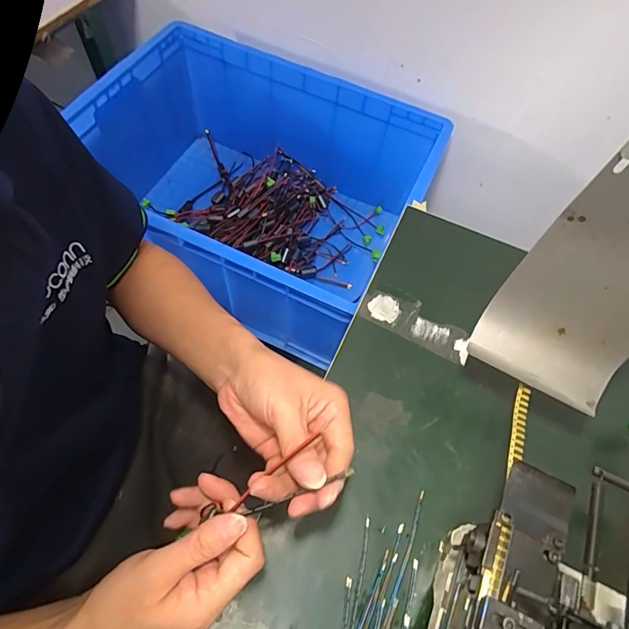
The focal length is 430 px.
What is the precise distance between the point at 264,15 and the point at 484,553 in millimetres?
823

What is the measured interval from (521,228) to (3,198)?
82.6 cm

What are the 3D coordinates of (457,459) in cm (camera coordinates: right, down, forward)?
(13.8, 14.0, 41.2)

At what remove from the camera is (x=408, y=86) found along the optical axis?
730mm

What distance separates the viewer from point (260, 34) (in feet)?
2.489

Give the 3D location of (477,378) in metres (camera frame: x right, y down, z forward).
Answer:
(0.172, 0.067, 0.450)

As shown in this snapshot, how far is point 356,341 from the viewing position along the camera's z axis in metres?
0.458

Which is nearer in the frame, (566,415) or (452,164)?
(566,415)

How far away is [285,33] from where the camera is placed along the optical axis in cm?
73.5

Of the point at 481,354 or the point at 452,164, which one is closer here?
the point at 481,354

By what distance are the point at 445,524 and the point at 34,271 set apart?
1.238 ft

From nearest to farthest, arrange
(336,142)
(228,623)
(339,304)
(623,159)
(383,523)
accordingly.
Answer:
(623,159) < (228,623) < (383,523) < (339,304) < (336,142)

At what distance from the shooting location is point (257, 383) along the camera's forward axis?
0.328 meters

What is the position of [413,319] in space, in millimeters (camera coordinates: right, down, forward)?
(111, 5, 480)

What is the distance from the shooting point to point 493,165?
2.551 ft

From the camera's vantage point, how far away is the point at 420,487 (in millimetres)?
395

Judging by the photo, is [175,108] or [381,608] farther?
[175,108]

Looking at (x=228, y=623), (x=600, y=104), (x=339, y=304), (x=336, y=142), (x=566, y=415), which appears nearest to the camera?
(x=228, y=623)

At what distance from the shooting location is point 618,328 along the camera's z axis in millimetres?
345

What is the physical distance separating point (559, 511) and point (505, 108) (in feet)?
2.038

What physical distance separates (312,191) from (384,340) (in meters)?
0.495

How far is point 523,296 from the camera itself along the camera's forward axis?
362 mm

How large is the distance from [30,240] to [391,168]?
68.2 centimetres
